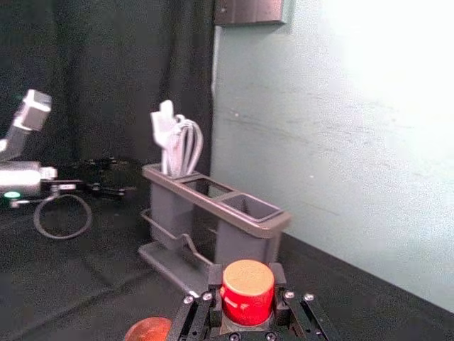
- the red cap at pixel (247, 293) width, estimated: 25 millimeters
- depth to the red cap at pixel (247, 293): 124 millimeters
